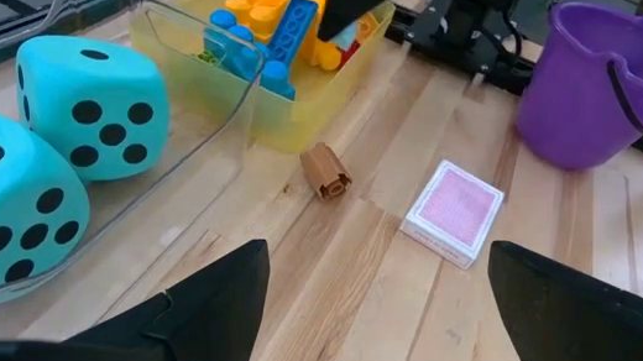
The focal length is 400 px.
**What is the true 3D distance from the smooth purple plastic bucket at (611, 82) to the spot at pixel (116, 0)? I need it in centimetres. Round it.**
Somewhere around 53 cm.

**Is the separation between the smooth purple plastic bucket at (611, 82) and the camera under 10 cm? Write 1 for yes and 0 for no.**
0

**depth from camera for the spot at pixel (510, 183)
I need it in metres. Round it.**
Depth: 0.41 m.

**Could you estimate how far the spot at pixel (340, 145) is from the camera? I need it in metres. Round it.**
Estimated at 0.40 m.

